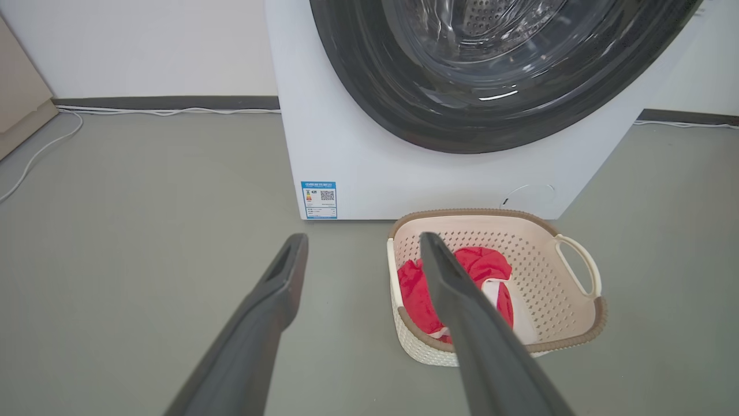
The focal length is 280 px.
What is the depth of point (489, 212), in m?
0.500
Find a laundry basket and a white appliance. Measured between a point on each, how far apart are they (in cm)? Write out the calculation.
Laundry basket: pixel (566, 309), depth: about 42.9 cm
White appliance: pixel (435, 123), depth: about 43.5 cm
Difference across the image: about 35.7 cm
Depth difference = 43.5 - 42.9 = 0.6 cm
Distance = sqrt(difference across the image^2 + depth difference^2) = sqrt(35.7^2 + 0.6^2) = 35.7 cm
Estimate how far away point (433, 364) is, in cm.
43.7
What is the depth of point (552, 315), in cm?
44.6
